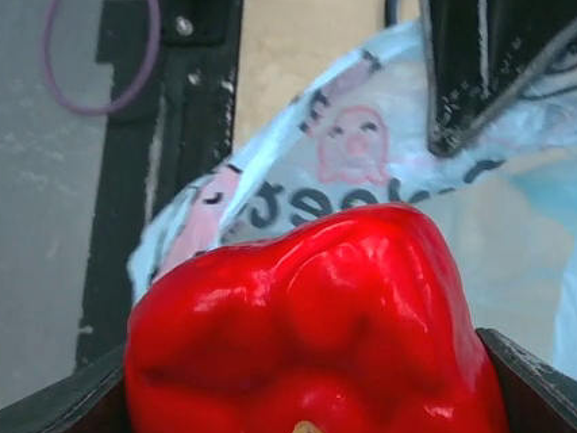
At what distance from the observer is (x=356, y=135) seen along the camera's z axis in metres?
0.245

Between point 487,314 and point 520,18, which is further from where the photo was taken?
point 487,314

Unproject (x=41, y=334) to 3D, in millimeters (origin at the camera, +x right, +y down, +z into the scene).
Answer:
(-199, 96, 486)

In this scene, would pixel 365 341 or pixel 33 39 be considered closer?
pixel 365 341

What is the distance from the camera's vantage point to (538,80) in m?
0.211

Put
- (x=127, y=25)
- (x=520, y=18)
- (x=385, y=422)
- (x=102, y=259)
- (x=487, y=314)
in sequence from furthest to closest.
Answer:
(x=127, y=25) > (x=102, y=259) > (x=487, y=314) > (x=520, y=18) > (x=385, y=422)

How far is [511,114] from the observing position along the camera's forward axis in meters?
0.223

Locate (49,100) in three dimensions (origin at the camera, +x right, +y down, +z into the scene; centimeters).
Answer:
(-21.1, -10.2, 54.4)

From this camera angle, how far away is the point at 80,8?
22.24 inches

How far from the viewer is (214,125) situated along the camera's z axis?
1.695ft

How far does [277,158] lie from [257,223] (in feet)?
0.098

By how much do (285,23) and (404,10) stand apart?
107 millimetres

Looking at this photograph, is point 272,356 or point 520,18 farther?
point 520,18

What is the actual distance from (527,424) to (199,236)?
0.138m

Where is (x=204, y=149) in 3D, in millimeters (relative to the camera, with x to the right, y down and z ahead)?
(-70, -56, 512)

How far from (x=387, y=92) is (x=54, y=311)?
364 mm

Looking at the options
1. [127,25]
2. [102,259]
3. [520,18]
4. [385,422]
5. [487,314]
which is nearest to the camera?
[385,422]

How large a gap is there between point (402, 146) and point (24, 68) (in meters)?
0.434

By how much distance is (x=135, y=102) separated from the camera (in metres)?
0.530

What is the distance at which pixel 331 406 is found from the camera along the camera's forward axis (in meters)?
0.096

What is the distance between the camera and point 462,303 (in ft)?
0.355

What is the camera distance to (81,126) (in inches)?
20.92

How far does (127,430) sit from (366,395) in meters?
0.043
